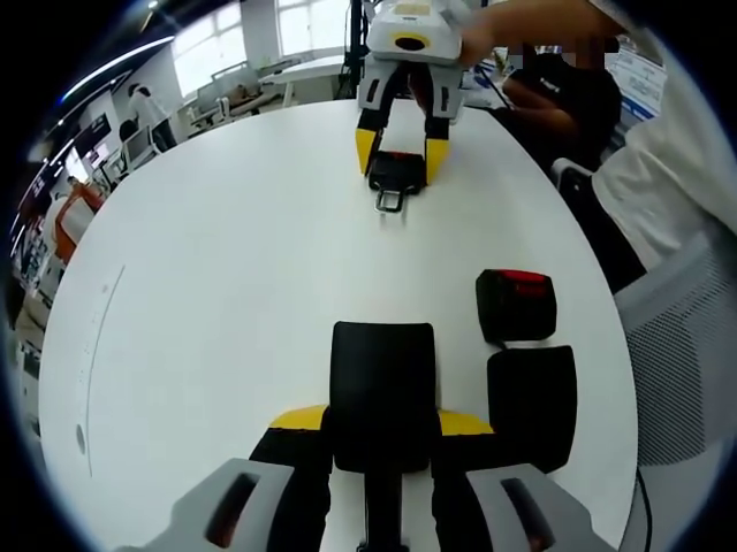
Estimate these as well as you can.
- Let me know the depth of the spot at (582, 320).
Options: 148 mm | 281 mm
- 148 mm
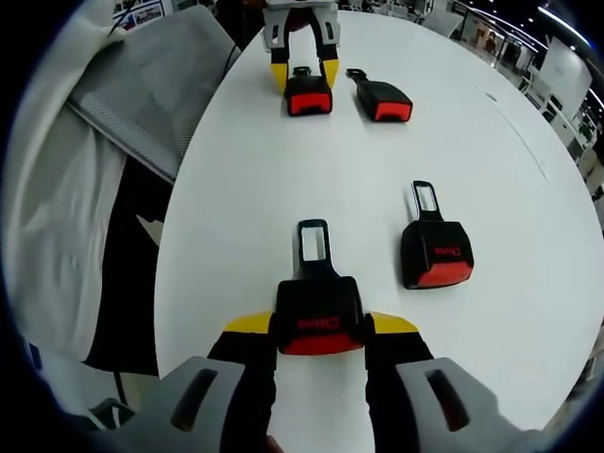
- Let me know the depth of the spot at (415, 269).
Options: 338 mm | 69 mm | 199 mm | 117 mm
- 117 mm
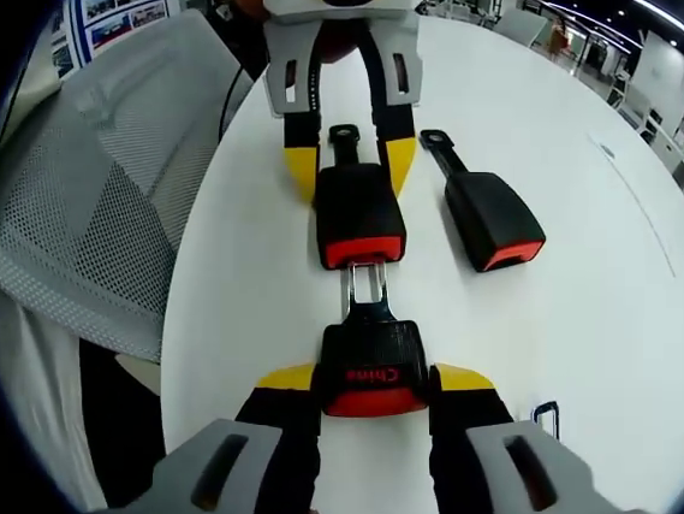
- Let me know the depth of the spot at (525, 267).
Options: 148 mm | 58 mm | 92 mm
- 148 mm
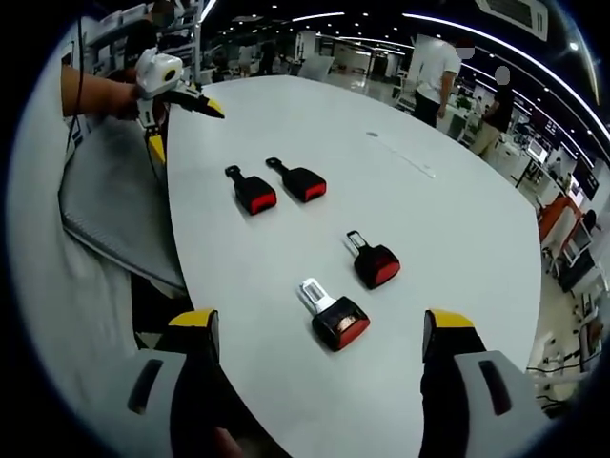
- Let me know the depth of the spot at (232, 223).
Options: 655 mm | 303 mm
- 303 mm
